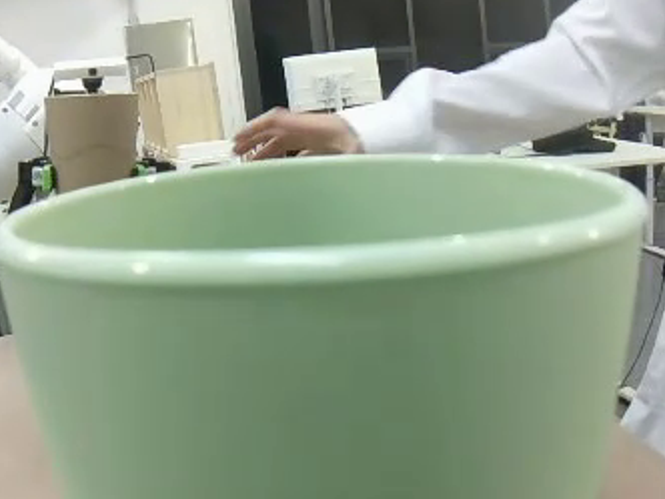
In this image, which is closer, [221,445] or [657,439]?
[221,445]

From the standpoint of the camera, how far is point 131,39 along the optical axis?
5.03m

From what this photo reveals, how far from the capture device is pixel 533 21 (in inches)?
235.85

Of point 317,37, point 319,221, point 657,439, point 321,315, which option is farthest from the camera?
point 317,37

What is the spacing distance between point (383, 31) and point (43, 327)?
5895mm

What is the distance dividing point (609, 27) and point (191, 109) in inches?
70.96

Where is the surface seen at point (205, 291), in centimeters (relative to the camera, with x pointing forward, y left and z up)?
(5.4, 1.0, -0.3)

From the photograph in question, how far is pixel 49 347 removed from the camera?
0.06 m

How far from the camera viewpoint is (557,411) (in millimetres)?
63

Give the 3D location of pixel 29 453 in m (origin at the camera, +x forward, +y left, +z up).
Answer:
(0.609, 0.282, -0.185)

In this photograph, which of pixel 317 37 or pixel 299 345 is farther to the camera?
pixel 317 37

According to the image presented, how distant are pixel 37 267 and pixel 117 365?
0.038 feet

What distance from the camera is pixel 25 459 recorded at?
0.60 meters

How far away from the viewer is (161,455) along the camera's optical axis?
0.06 m

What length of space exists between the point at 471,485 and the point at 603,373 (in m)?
0.02

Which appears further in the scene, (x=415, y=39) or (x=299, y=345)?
(x=415, y=39)

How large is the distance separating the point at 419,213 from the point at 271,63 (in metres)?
5.59

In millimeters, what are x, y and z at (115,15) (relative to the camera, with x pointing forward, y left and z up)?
(5164, 1618, 1825)

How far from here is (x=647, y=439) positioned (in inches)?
25.70

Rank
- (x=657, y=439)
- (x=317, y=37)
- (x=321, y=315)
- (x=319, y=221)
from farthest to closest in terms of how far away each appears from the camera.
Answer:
(x=317, y=37) → (x=657, y=439) → (x=319, y=221) → (x=321, y=315)

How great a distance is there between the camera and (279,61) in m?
5.50

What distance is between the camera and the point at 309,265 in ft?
0.17
